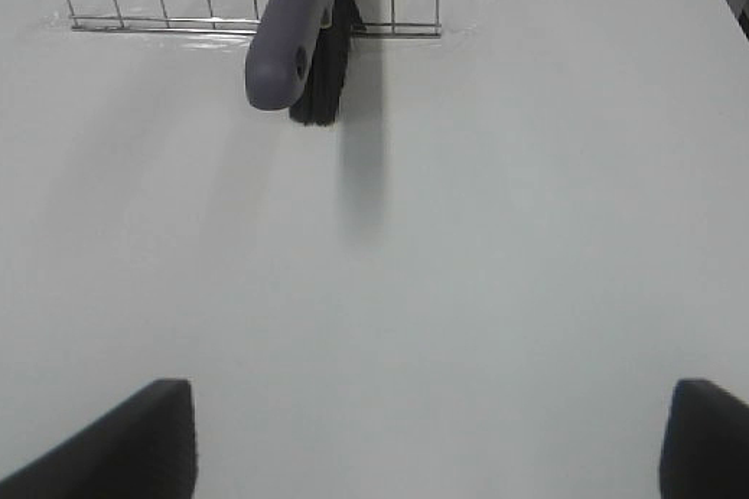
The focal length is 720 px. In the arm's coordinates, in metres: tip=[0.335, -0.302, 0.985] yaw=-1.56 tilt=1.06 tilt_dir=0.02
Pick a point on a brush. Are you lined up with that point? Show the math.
Brush: pixel (305, 18)
Spot straight below the gripper: below the picture
Error right in the picture ≈ -0.062 m
Error up in the picture ≈ 0.287 m
Picture right, in the arm's axes = (cos(yaw), sin(yaw)) = (cos(-1.56), sin(-1.56)) = (0.011, -1.000)
Picture up, in the arm's axes = (-sin(yaw), cos(yaw)) = (1.000, 0.011)
Move = error right × picture right + error up × picture up = -0.062 × (0.011, -1.000) + 0.287 × (1.000, 0.011) = (0.286, 0.065) m
Target = tip + move = (0.335, -0.302) + (0.286, 0.065) = (0.621, -0.237) m
Length of the move = √(0.286² + 0.065²) = 0.293 m
Lined up (within 0.02 m)? 0.293 ≥ 0.02, so no
